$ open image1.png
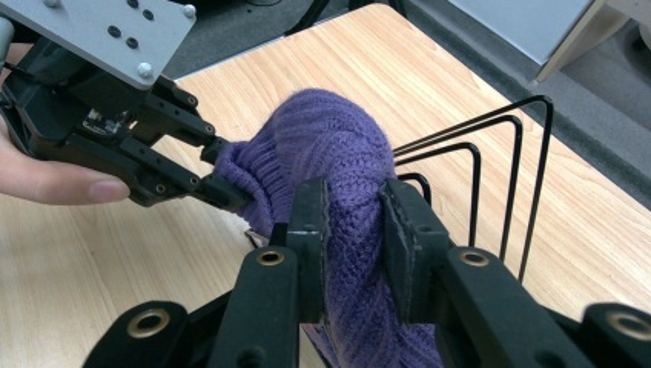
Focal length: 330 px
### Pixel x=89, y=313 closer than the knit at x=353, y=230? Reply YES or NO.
NO

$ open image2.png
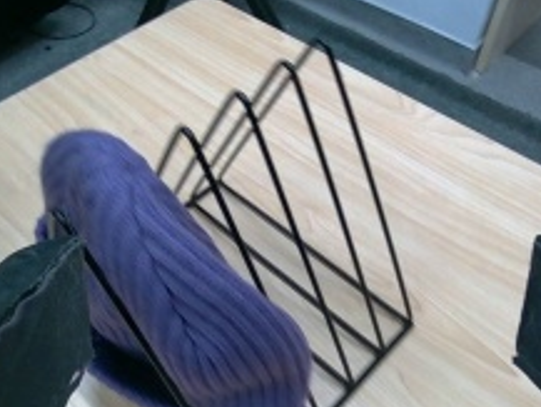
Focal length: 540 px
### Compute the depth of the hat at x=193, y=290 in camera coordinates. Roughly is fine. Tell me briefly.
Looks like 8 inches.

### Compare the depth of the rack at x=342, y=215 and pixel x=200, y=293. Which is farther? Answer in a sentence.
The rack at x=342, y=215 sits farther back.

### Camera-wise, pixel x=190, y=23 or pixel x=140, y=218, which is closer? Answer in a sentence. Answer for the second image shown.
Pretty sure it's pixel x=140, y=218.

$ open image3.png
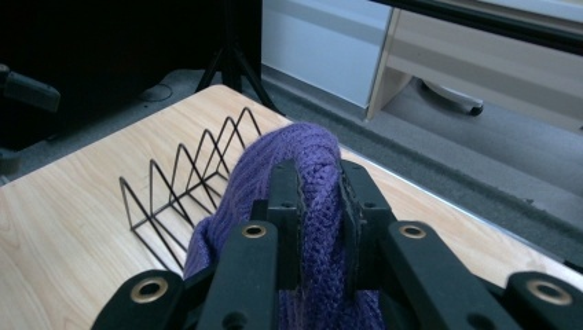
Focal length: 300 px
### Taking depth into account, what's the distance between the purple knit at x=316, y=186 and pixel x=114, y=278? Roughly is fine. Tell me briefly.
Roughly 15 inches.

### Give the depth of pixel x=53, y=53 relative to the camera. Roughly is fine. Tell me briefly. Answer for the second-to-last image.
Somewhere near 63 inches.

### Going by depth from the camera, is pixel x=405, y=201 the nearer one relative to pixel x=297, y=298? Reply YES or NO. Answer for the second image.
NO

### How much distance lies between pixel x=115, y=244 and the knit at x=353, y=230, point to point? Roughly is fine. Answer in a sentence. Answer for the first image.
It's about 11 inches.

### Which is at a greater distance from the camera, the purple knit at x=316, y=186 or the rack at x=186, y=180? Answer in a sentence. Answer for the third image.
I'd go with the rack.

